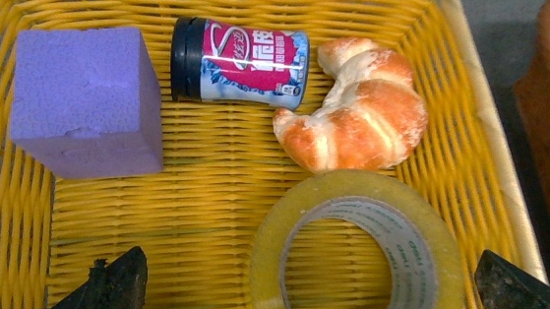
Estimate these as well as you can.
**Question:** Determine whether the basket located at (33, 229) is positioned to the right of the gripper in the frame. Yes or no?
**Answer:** no

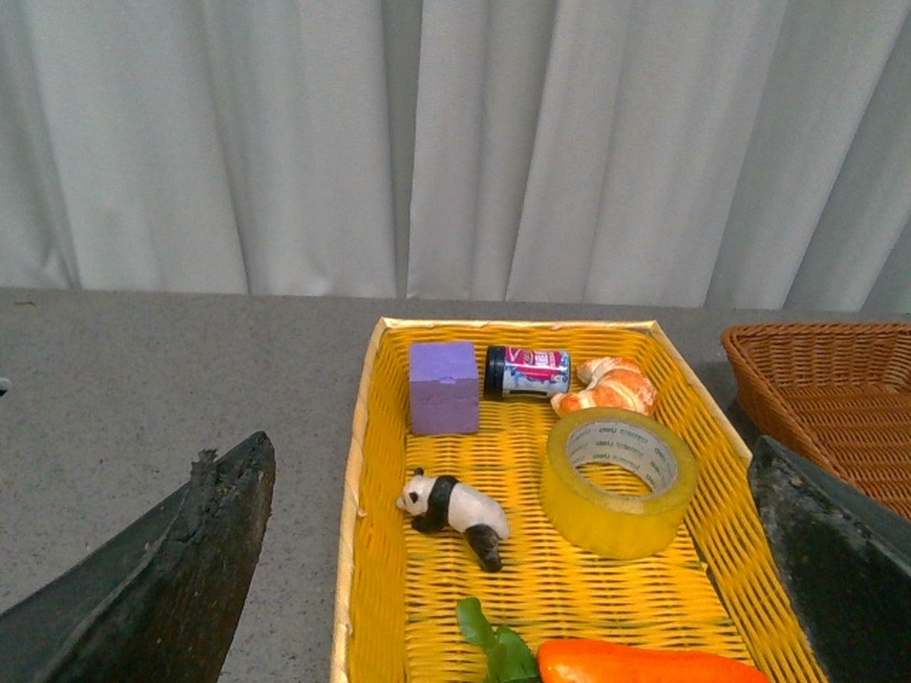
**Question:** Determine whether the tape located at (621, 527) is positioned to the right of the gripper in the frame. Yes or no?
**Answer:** yes

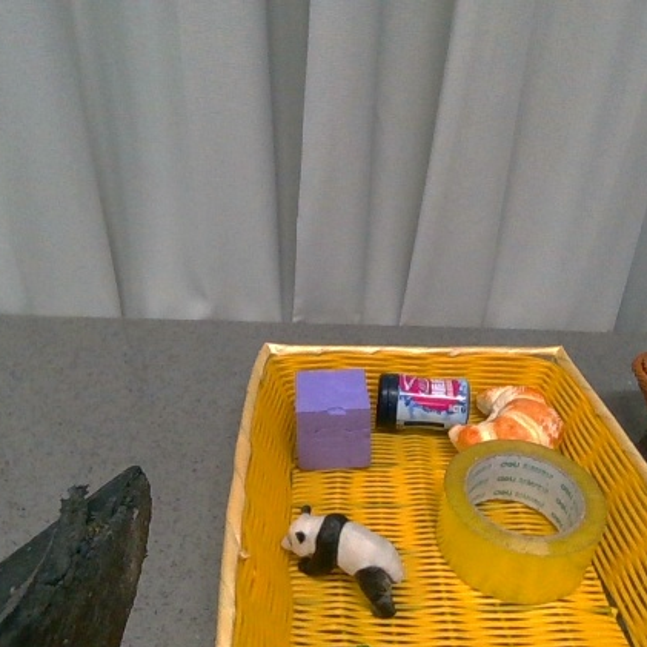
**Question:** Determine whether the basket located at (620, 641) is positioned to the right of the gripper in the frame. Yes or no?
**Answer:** yes

